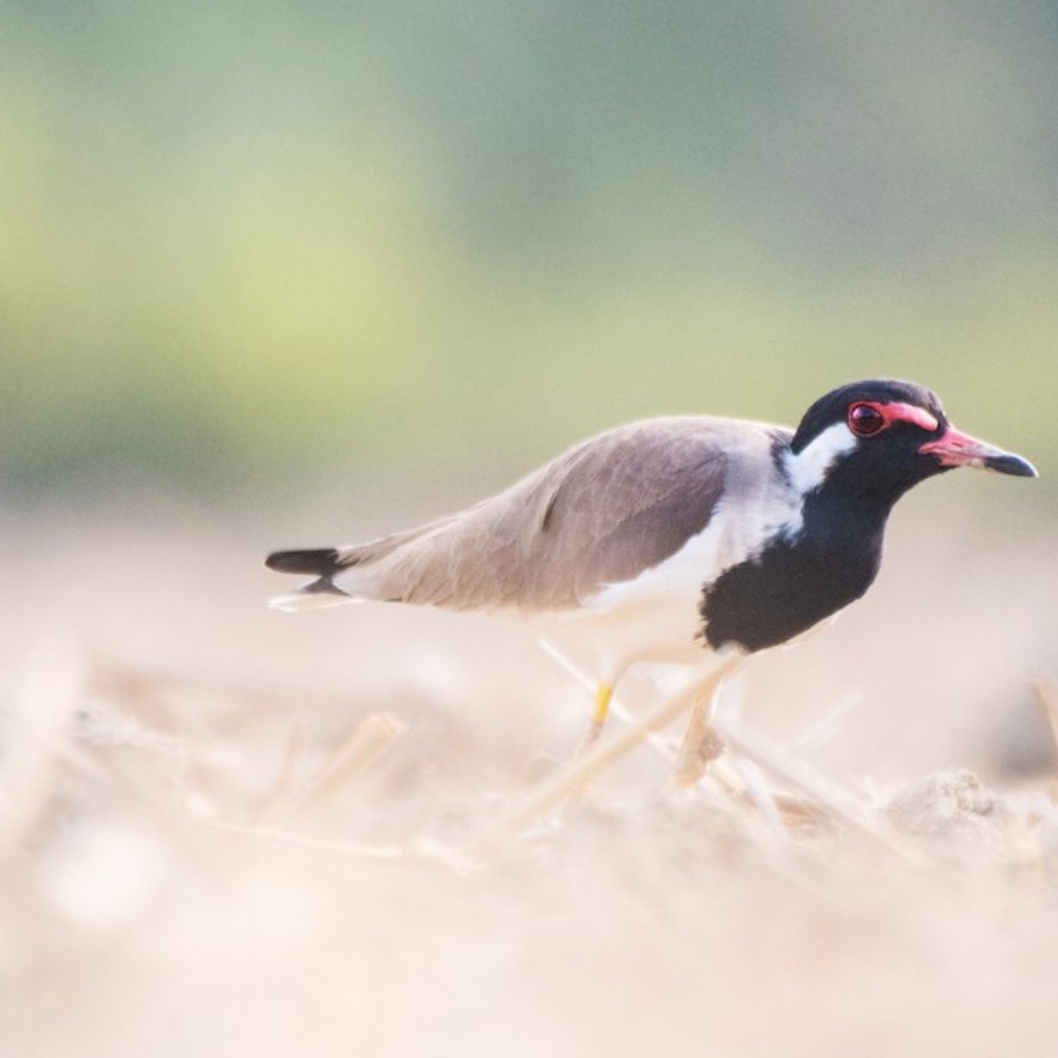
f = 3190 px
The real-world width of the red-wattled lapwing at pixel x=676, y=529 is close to 0.1 m.
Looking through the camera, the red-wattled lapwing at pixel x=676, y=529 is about 1.3 m away.
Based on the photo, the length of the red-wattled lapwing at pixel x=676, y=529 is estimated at 0.3 m.
